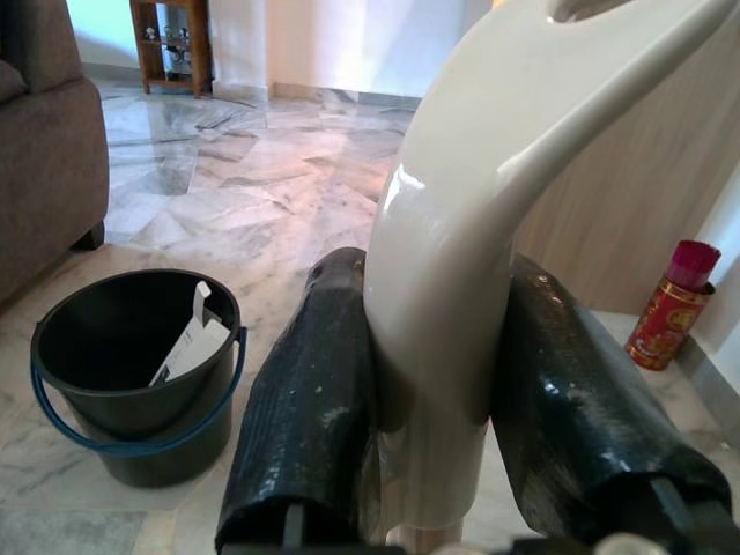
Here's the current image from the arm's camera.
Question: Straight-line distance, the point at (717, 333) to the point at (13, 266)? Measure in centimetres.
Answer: 150.9 centimetres.

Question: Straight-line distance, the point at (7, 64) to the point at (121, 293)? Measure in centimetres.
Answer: 49.9 centimetres.

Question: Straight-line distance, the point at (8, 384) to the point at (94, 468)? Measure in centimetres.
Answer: 27.8 centimetres.

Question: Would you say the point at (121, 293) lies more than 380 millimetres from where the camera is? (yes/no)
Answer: Yes.

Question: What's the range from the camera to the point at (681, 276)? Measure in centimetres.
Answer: 98.5 centimetres.

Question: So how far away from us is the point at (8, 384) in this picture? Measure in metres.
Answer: 0.910 metres.

